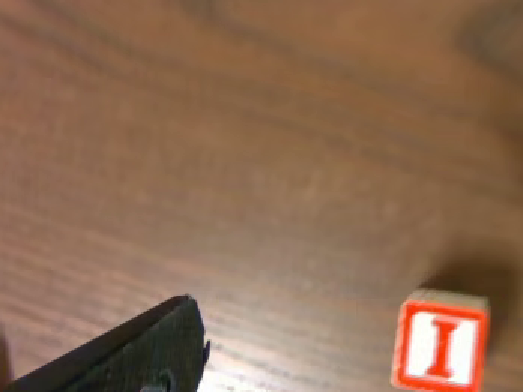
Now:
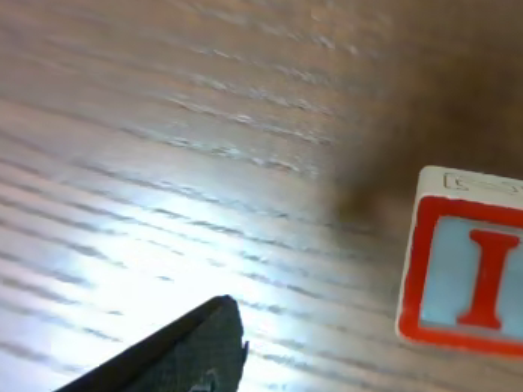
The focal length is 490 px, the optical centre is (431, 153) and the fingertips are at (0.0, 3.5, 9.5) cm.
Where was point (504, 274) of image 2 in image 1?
[451, 344]
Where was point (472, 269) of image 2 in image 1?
[434, 342]
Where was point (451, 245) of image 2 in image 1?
[422, 329]
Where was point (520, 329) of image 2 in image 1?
[462, 378]
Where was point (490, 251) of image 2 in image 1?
[443, 332]
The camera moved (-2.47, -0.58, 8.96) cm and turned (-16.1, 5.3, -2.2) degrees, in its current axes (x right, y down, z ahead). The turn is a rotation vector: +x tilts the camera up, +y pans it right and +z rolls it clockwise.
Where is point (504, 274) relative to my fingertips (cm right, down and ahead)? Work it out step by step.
In image 1: (451, 344)
Lens distortion: small
Corrected for the turn = (451, 344) rotated by (16.1, -5.3, 2.2) degrees = (401, 197)
Shift in x = 401 - 504 = -103 px
Pixels from centre = 401 - 431 = -30 px
Depth = (focal length * move right - pixels from centre * move ahead) / shift = (490 * (-2.47) - (-30) * 8.96) / (-103) = (-1210.3 - (-268.8)) / (-103) = -941.5 / (-103) = 9.1 cm
Right of the camera = (x - centre x) * depth / focal length = (504 - 431) * 9.1 / 490 = 1.4 cm
Down from the camera = (y - centre y) * depth / focal length = (274 - 153) * 9.1 / 490 = 2.2 cm
Offset = (right, down, depth) - fingertips = (1.4, 2.2, 9.1) - (0.0, 3.5, 9.5) = (1.4, -1.3, -0.4) cm
Would the fingertips close on that exact spot? maybe
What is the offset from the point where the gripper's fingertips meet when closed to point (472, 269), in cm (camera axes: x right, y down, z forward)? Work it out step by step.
In image 1: (434, 342)
Lens distortion: small
Corrected for the turn = (434, 342) rotated by (16.1, -5.3, 2.2) degrees = (385, 195)
Shift in x = 385 - 472 = -87 px
Pixels from centre = 385 - 431 = -46 px
Depth = (focal length * move right - pixels from centre * move ahead) / shift = (490 * (-2.47) - (-46) * 8.96) / (-87) = (-1210.3 - (-412.16)) / (-87) = -798.14 / (-87) = 9.2 cm
Right of the camera = (x - centre x) * depth / focal length = (472 - 431) * 9.2 / 490 = 0.8 cm
Down from the camera = (y - centre y) * depth / focal length = (269 - 153) * 9.2 / 490 = 2.2 cm
Offset = (right, down, depth) - fingertips = (0.8, 2.2, 9.2) - (0.0, 3.5, 9.5) = (0.8, -1.3, -0.3) cm
Would the fingertips close on that exact spot? maybe
